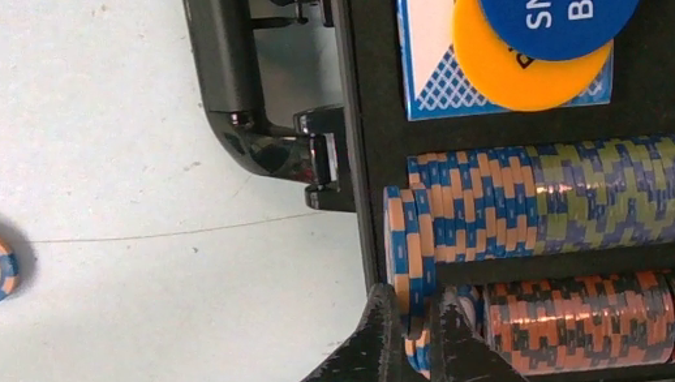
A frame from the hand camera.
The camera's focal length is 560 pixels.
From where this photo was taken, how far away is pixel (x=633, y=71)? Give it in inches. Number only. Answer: 6.9
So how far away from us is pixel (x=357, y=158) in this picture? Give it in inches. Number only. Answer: 7.5
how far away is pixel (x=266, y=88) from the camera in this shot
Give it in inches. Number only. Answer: 9.4
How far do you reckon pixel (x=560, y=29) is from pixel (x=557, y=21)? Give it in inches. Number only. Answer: 0.1
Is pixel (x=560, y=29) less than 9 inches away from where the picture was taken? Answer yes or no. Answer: Yes.
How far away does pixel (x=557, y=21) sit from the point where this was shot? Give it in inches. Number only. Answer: 6.2
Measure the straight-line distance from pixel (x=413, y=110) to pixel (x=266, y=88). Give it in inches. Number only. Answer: 3.2
